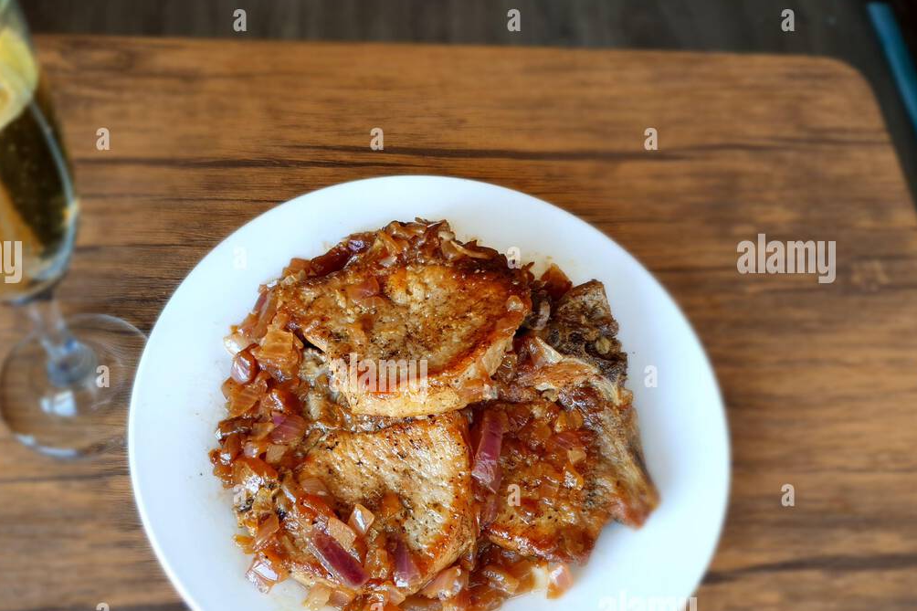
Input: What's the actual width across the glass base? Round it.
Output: ~6cm
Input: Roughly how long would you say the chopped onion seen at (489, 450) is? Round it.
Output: ~3cm
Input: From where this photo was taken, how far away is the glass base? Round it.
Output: ~60cm
